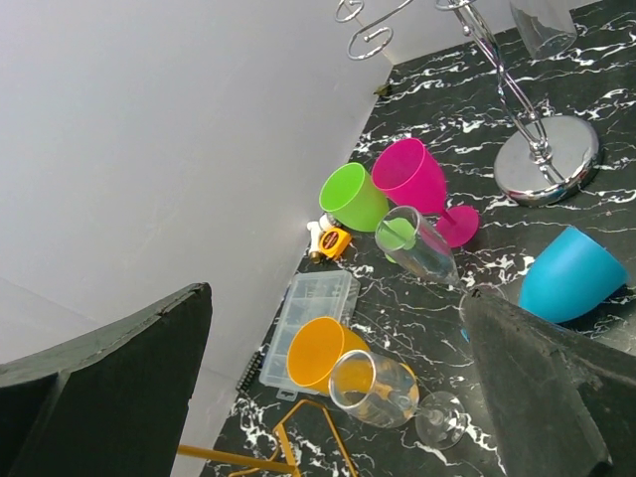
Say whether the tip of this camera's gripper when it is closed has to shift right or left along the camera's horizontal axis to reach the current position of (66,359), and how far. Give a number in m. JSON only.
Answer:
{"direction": "left", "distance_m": 0.056}

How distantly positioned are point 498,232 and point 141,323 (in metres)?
0.58

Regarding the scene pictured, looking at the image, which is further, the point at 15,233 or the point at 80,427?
the point at 15,233

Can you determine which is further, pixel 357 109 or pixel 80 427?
pixel 357 109

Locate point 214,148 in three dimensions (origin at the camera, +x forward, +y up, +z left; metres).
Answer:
(0.767, 0.158, 0.181)

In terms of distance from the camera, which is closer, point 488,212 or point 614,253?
point 614,253

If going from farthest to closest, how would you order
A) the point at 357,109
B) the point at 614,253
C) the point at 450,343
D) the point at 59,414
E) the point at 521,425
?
the point at 357,109
the point at 450,343
the point at 614,253
the point at 521,425
the point at 59,414

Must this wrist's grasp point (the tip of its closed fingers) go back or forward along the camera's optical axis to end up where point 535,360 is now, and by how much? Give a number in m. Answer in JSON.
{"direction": "back", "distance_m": 0.055}

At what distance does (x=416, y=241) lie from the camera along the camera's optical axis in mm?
419

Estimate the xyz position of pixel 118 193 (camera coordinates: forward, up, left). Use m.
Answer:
(0.674, 0.069, 0.304)

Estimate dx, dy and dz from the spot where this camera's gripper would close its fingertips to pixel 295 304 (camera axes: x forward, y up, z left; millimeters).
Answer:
(619, -98, 45)

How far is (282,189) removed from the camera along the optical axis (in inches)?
33.91

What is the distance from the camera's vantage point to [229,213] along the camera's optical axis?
0.79m

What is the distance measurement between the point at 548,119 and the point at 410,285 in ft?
1.04

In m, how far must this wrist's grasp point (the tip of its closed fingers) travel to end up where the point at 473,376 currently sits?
0.44

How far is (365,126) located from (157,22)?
468mm

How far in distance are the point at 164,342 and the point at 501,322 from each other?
0.296 feet

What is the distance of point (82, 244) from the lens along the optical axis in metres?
0.65

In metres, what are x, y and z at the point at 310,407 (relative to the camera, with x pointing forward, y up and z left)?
(0.671, -0.265, 0.011)

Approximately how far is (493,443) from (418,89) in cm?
70.4

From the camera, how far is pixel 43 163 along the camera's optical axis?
0.61m

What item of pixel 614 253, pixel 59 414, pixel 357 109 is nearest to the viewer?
pixel 59 414

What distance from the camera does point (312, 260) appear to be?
839 millimetres

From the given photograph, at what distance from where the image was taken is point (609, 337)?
0.44m

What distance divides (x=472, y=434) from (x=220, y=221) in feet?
1.73

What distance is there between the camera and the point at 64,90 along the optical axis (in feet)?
2.05

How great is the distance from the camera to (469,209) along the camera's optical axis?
25.57 inches
